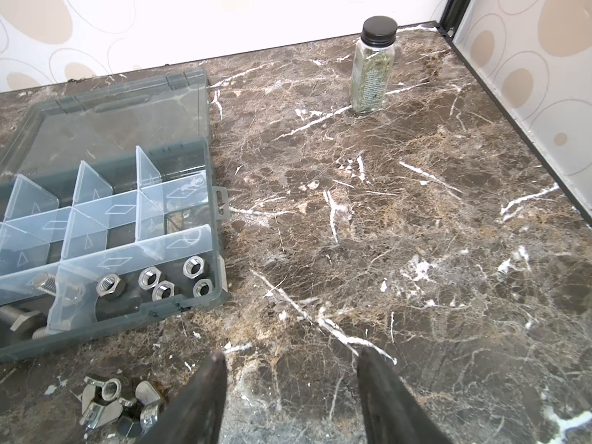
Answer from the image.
* **closest to lens, the surface at [81, 191] or the grey organizer box seen at [100, 324]:** The grey organizer box seen at [100, 324]
* **larger camera distance the surface at [39, 232] or the surface at [446, 80]:** The surface at [446, 80]
* **distance from camera to the surface at [160, 124]:** 40.2 cm
* **viewer distance to the surface at [524, 44]:** 40.1 cm
* **depth of the surface at [100, 137]:** 39.7 cm
* **the surface at [54, 375] observed depth:** 25.0 cm
